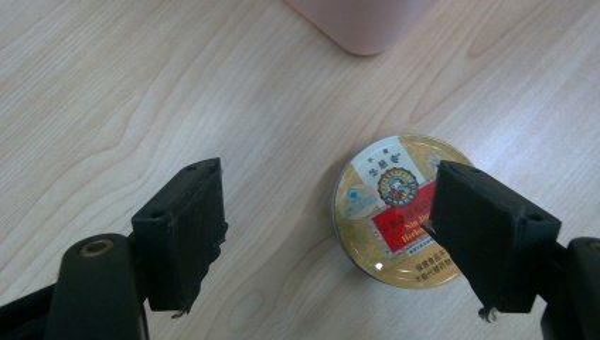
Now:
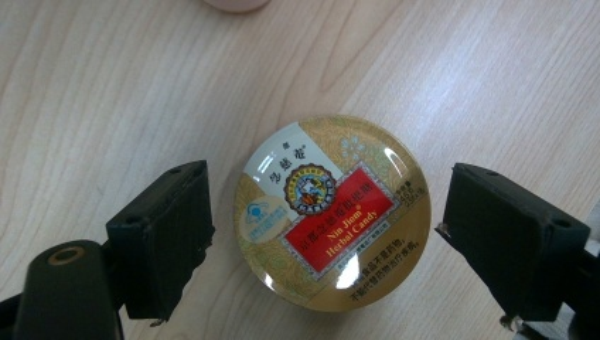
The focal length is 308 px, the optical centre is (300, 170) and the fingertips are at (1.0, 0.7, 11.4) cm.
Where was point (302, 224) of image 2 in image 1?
[387, 212]
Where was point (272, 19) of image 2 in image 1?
[382, 64]
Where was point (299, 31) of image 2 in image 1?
[401, 76]
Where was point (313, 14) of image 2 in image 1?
[413, 66]
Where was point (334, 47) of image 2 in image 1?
[426, 92]
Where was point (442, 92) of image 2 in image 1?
[507, 141]
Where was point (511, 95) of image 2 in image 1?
[566, 154]
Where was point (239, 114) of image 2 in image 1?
[344, 126]
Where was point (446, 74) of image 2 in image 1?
[512, 127]
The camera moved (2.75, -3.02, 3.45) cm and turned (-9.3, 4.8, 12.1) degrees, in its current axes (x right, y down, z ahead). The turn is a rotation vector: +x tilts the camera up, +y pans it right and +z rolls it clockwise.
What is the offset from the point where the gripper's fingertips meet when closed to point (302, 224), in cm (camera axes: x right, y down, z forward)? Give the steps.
Match in image 1: (387, 212)
Lens distortion: small
Corrected for the turn = (387, 212) rotated by (9.3, -4.8, -12.1) degrees = (361, 146)
Disparity in y = 146 - 224 = -78 px
Pixels from centre = 146 - 170 = -24 px
Depth = (focal length * move down - pixels from centre * move ahead) / disparity = (308 * (-3.02) - (-24) * 3.45) / (-78) = (-930.16 - (-82.8)) / (-78) = -847.36 / (-78) = 10.9 cm
Right of the camera = (x - centre x) * depth / focal length = (302 - 300) * 10.9 / 308 = 0.1 cm
Down from the camera = (y - centre y) * depth / focal length = (224 - 170) * 10.9 / 308 = 1.9 cm
Offset = (right, down, depth) - fingertips = (0.1, 1.9, 10.9) - (1.0, 0.7, 11.4) = (-0.9, 1.2, -0.5) cm
Between the fingers? yes
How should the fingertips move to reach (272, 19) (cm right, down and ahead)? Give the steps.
Match in image 1: (382, 64)
Lens distortion: small
Corrected for the turn = (382, 64) rotated by (9.3, -4.8, -12.1) degrees = (329, -7)
Disparity in x = 329 - 272 = 57 px
Pixels from centre = 329 - 300 = 29 px
Depth = (focal length * move right - pixels from centre * move ahead) / disparity = (308 * 2.75 - 29 * 3.45) / 57 = (847 - 100.05) / 57 = 746.95 / 57 = 13.1 cm
Right of the camera = (x - centre x) * depth / focal length = (272 - 300) * 13.1 / 308 = -1.2 cm
Down from the camera = (y - centre y) * depth / focal length = (19 - 170) * 13.1 / 308 = -6.4 cm
Offset = (right, down, depth) - fingertips = (-1.2, -6.4, 13.1) - (1.0, 0.7, 11.4) = (-2.2, -7.1, 1.7) cm
Between the fingers? no
